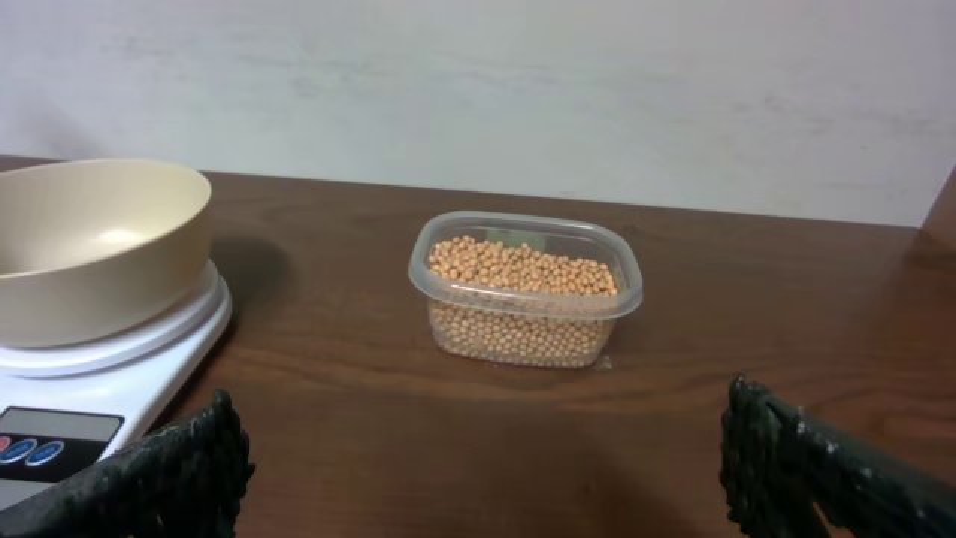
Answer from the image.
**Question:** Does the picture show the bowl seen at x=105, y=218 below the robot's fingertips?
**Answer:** No.

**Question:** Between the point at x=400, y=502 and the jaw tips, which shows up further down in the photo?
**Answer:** The point at x=400, y=502.

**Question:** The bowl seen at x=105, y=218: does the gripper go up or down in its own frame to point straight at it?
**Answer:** Down.

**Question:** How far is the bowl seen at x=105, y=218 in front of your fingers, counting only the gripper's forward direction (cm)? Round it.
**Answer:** 28 centimetres.

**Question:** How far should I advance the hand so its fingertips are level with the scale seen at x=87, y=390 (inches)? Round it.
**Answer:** 6 inches.

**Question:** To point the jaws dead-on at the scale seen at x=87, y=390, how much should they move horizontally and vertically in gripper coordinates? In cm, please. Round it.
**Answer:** 23 centimetres to the left, 11 centimetres down.

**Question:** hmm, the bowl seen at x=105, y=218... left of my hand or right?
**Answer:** Left.

